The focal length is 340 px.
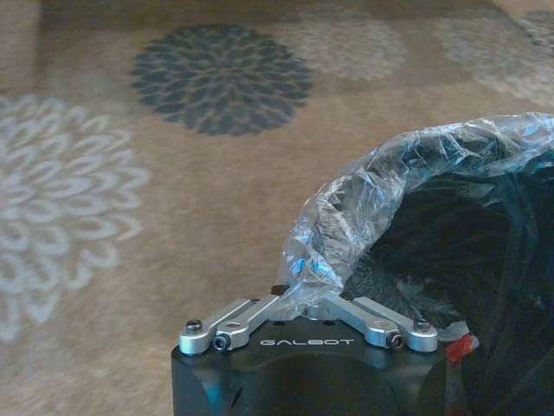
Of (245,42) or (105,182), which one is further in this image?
(245,42)

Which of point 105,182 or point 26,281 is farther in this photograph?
point 105,182

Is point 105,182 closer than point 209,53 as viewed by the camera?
Yes

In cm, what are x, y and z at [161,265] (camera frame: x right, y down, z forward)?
(-16.5, 7.4, 47.9)

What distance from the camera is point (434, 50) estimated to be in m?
0.890

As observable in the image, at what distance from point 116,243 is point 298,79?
1.655 ft

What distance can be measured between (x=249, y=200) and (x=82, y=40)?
0.530m

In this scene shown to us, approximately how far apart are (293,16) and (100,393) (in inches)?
35.76

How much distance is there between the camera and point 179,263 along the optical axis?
48.5cm

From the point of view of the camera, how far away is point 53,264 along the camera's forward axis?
1.501ft

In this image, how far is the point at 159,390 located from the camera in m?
0.397

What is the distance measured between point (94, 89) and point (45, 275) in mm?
374

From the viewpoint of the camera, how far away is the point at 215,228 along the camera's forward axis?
522 millimetres

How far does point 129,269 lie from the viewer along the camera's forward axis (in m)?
0.470

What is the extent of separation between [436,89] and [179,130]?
59.4 centimetres

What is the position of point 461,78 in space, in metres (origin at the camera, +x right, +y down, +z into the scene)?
(0.452, -0.332, 0.836)

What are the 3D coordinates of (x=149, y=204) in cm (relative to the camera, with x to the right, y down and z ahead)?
(-20.0, -1.2, 52.7)

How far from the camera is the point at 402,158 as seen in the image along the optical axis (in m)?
0.195

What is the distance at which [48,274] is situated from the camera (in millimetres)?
450

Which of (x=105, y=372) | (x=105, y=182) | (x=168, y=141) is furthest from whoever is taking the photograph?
(x=168, y=141)

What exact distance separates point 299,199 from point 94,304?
33.4cm

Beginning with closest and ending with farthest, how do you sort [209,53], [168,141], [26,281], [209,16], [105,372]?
[105,372]
[26,281]
[168,141]
[209,53]
[209,16]

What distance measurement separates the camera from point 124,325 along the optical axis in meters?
0.430
